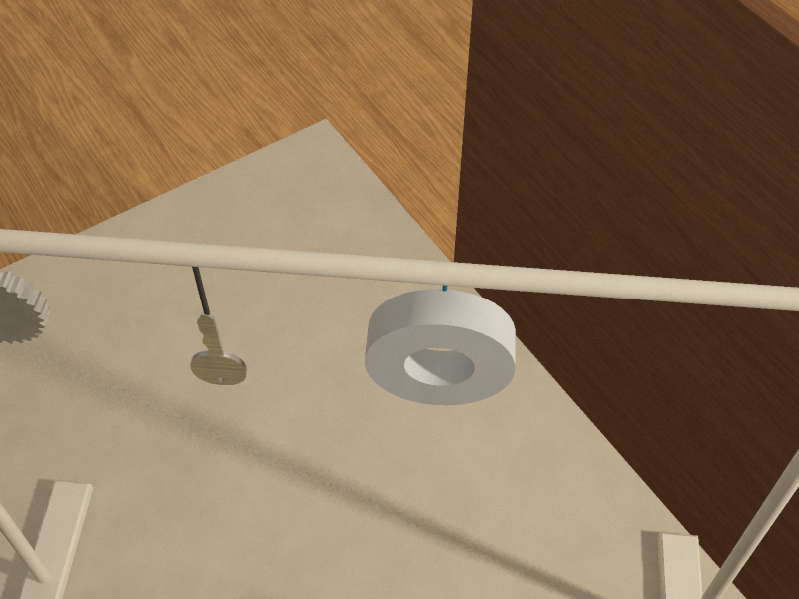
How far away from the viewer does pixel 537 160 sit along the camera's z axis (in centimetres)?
117.4

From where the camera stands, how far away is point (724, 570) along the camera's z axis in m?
0.680

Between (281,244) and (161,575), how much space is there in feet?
1.097

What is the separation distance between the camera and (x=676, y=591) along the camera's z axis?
80.7 cm

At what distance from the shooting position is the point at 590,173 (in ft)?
3.589

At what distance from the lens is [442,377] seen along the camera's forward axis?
49.8cm

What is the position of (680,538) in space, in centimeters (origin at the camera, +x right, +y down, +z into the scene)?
(21.9, 18.6, 83.2)

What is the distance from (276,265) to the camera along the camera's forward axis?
1.494 feet

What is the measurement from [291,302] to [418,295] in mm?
521

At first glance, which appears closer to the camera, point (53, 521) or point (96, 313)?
point (53, 521)

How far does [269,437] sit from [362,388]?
0.090 meters

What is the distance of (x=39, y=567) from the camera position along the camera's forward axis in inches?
31.08

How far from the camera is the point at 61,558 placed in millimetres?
821

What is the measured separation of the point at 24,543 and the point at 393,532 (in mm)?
275

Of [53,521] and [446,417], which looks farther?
[446,417]

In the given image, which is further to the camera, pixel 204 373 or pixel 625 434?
pixel 625 434

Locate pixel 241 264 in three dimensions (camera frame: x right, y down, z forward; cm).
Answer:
(-6.8, -1.5, 45.7)

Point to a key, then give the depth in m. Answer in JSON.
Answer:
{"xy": [215, 359], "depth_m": 0.527}
